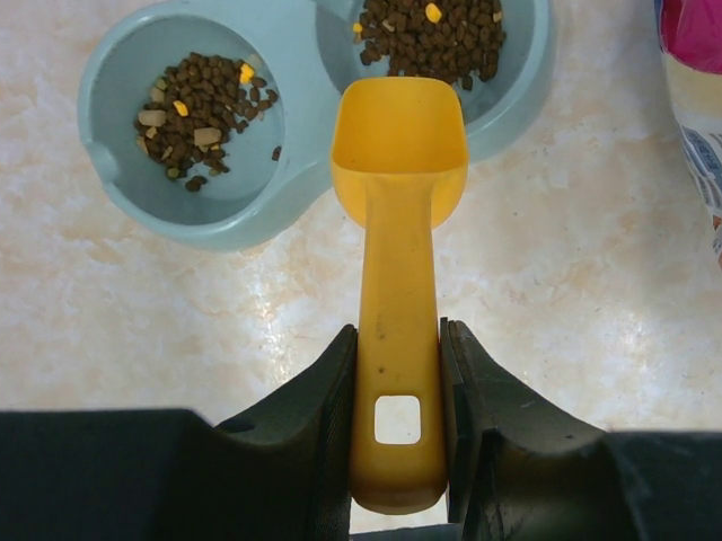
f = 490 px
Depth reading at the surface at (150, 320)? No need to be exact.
0.38 metres

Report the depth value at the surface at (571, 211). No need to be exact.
0.32 metres

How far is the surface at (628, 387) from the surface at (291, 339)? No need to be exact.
0.24 metres

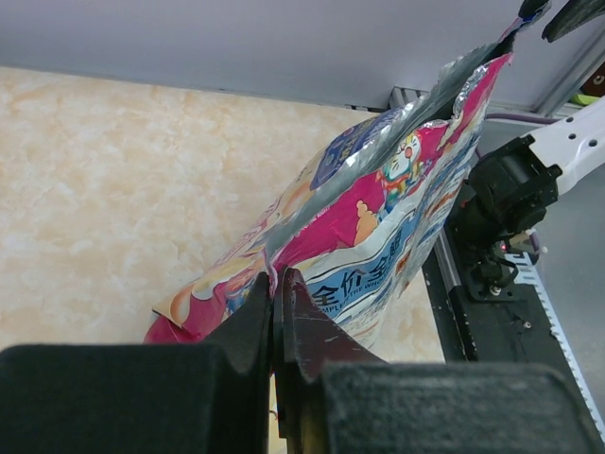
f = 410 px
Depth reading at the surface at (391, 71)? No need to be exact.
0.73 metres

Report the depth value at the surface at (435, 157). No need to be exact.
0.20 metres

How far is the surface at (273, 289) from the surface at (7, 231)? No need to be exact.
0.44 metres

